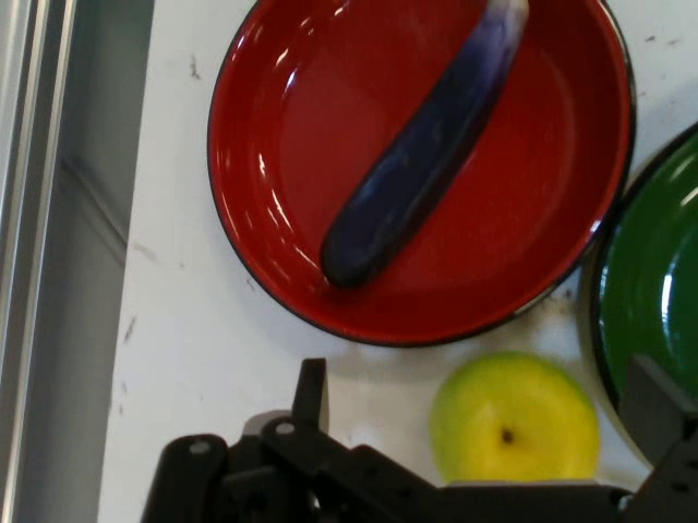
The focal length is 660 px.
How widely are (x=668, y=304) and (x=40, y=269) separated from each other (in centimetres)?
50.2

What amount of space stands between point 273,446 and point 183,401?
13.44 inches

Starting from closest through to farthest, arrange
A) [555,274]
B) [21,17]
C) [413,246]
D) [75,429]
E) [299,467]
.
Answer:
[299,467]
[555,274]
[413,246]
[21,17]
[75,429]

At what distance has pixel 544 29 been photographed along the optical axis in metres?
0.378

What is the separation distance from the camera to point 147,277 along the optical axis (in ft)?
1.509

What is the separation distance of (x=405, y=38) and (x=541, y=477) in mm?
266

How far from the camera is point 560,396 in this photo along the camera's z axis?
1.014 feet

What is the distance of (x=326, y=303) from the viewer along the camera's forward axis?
0.393 meters

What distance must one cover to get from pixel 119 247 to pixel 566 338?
1.571ft

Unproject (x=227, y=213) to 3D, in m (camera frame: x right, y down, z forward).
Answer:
(-0.075, -0.029, 0.403)

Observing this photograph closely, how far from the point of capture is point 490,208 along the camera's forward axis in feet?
1.266

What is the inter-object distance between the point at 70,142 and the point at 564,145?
1.465ft

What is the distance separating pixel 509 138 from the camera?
38.6 cm

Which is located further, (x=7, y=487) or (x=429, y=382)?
(x=7, y=487)

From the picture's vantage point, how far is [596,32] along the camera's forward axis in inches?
13.70

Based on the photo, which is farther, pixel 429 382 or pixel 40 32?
pixel 40 32

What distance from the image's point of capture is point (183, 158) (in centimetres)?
45.8

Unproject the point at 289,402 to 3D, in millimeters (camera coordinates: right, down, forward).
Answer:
(-38, 91, 420)

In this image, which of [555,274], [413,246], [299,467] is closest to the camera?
[299,467]

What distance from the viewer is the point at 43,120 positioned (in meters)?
0.565

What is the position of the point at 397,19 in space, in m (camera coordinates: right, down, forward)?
(0.030, -0.151, 0.413)

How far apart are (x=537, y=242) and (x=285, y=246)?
0.498 ft
